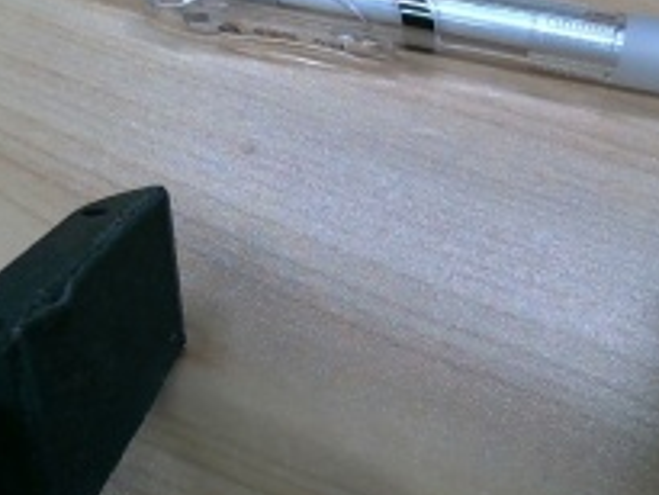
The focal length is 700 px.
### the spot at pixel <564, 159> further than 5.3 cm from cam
Yes

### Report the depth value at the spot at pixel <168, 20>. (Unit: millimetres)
127 mm

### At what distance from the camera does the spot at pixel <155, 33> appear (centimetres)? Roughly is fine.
13 cm

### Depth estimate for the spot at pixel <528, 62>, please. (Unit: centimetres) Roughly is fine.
11 cm

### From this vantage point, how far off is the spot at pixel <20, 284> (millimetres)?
69 mm

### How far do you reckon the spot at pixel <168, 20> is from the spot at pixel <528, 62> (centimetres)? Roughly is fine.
6 cm

